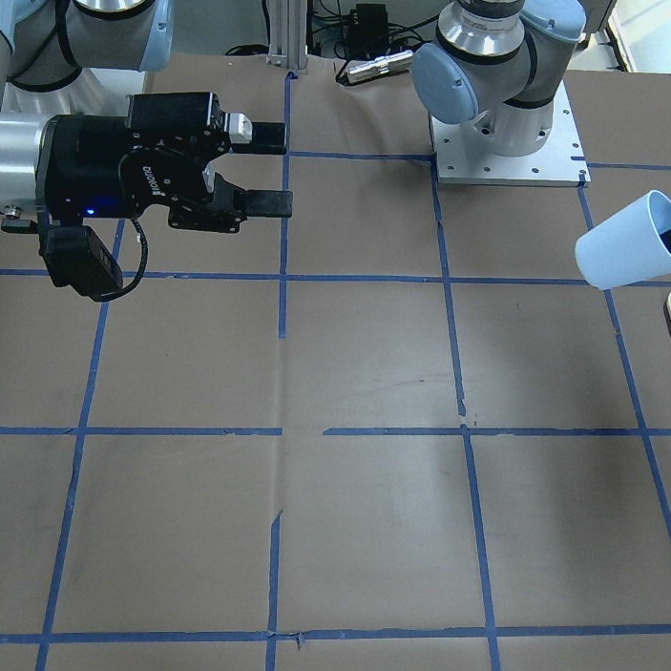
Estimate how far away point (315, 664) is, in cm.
71.6
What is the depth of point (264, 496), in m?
0.809
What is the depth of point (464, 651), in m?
0.738
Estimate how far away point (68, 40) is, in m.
0.917
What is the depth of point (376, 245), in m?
1.004
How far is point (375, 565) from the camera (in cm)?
77.4
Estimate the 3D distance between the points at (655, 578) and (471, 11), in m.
0.722
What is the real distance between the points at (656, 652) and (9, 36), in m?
0.886
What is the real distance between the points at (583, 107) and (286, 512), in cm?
87.9
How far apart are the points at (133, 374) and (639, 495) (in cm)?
66.9
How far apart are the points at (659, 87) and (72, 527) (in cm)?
121.1
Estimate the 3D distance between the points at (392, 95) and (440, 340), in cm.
48.3
